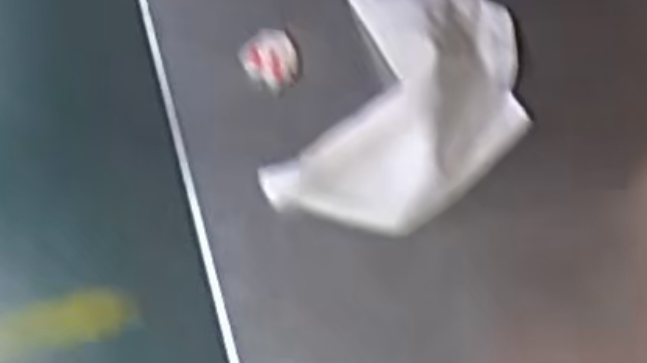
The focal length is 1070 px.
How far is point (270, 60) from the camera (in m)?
0.442
